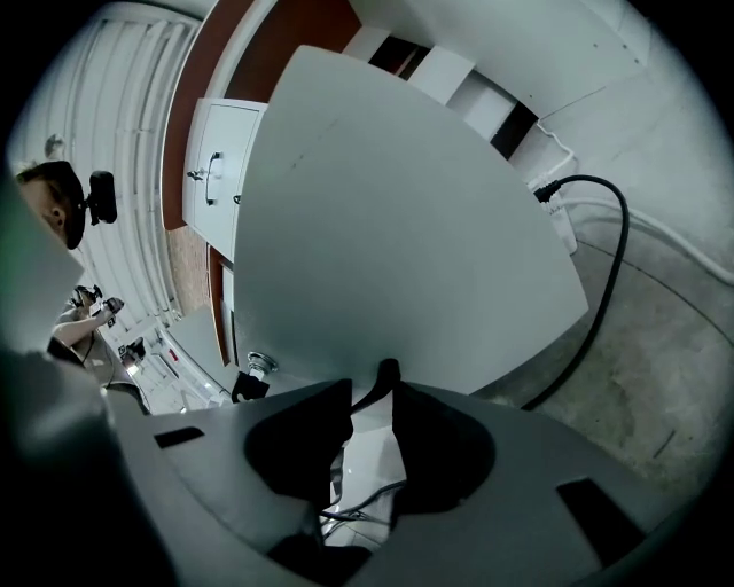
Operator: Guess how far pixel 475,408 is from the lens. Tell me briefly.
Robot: Around 5.4 cm.
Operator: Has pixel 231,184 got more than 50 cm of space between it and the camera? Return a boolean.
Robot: false
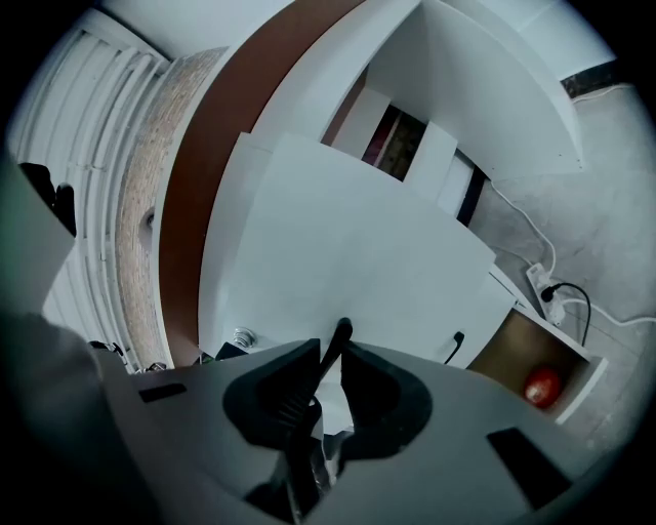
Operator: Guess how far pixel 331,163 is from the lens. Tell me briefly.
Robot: Around 12.8 cm.
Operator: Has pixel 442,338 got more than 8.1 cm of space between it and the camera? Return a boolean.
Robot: true
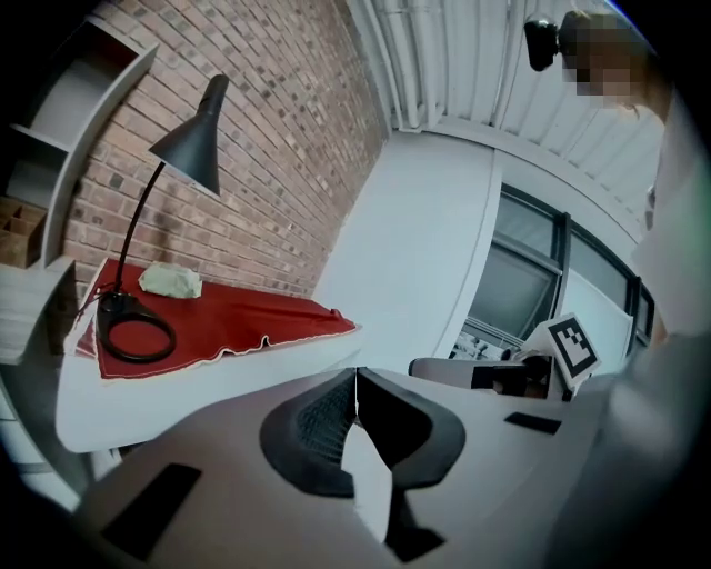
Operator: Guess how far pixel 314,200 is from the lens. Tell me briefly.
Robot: Around 97.9 cm.
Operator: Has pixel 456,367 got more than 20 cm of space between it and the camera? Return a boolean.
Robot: false
